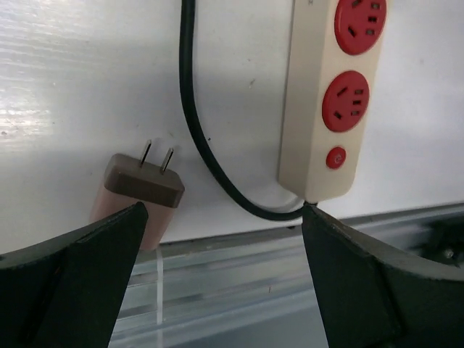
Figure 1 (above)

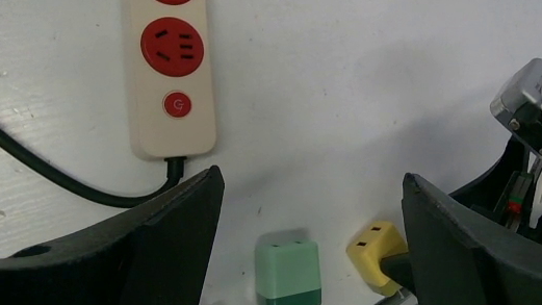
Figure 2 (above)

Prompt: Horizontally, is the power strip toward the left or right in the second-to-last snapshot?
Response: Right

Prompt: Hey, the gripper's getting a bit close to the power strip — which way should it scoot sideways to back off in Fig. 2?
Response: Right

